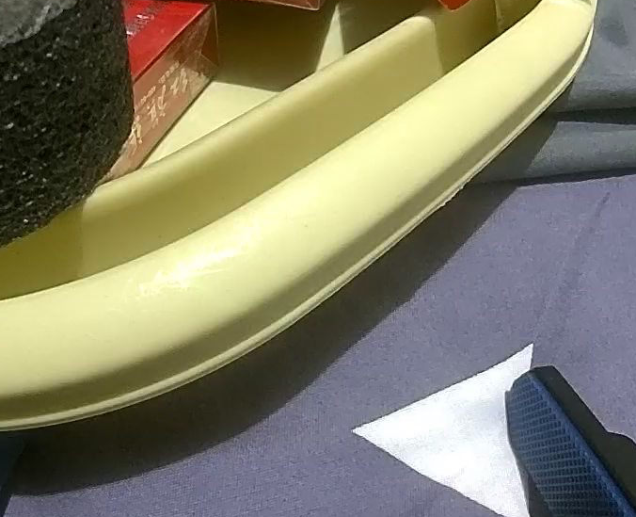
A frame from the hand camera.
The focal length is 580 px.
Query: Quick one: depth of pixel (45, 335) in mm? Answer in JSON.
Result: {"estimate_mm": 73}
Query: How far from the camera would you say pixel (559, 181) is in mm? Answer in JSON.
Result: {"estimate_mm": 174}
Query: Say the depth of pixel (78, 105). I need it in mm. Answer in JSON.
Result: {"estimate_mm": 87}
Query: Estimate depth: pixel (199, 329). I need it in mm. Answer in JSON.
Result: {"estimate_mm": 79}
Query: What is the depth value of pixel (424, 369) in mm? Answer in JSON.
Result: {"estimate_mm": 132}
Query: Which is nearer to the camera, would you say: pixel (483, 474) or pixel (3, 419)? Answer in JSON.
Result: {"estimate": "pixel (3, 419)"}
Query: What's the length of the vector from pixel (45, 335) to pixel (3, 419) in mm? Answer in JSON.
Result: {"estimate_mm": 16}
